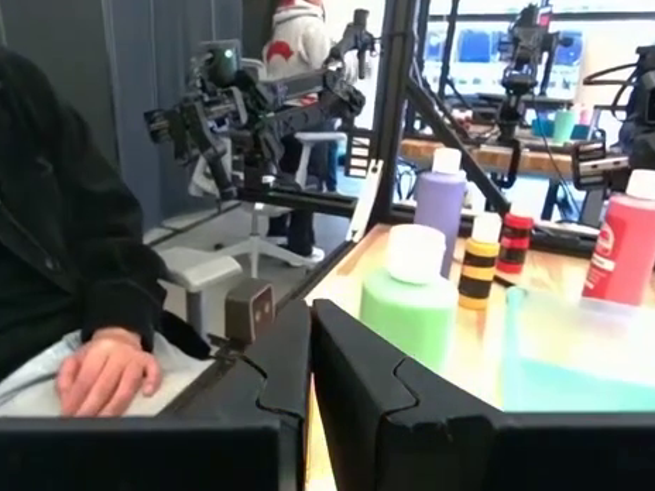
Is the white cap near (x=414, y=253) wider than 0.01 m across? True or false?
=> true
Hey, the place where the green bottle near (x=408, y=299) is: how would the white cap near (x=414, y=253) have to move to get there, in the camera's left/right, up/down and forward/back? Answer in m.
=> left 0.003; down 0.023; back 0.001
